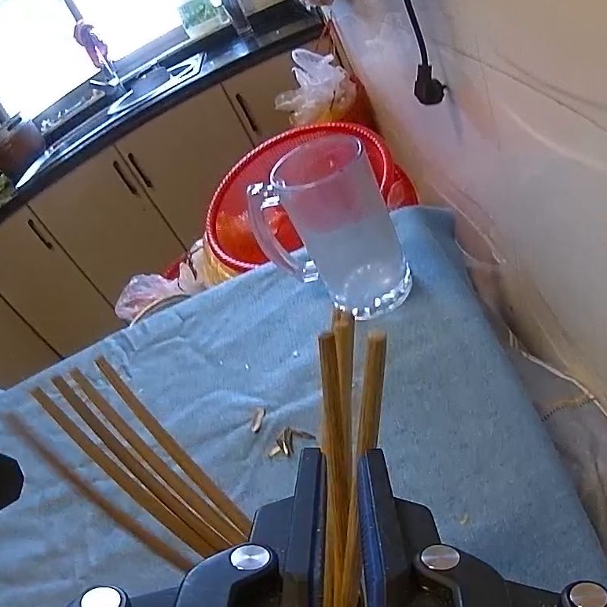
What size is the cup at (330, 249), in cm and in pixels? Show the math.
Actual size ≈ 16.6 cm
Edges: (293, 149), (357, 318)
Size in the image = √((357 - 293)² + (318 - 149)²) = 181 px
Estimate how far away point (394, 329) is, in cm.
42.5
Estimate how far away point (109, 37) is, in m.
1.491
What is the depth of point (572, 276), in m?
0.432
